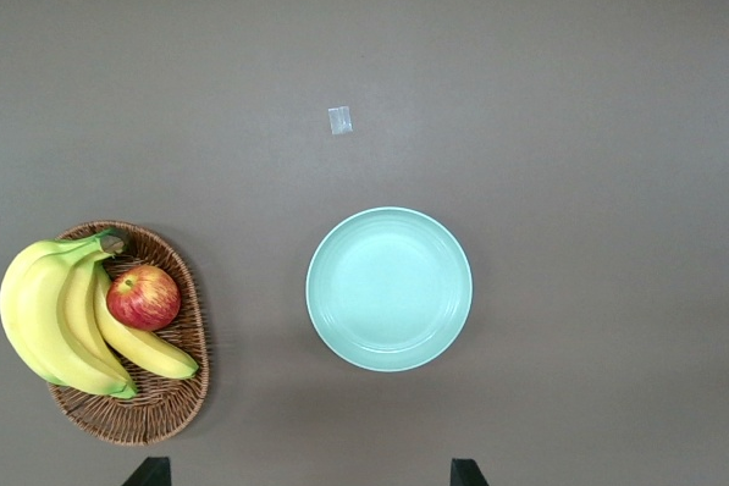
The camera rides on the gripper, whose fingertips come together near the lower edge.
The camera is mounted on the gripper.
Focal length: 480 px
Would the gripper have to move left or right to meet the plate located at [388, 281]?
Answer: right
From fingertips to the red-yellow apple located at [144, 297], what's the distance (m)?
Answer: approx. 0.421 m
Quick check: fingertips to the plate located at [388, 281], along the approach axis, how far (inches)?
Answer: approx. 16.6 in
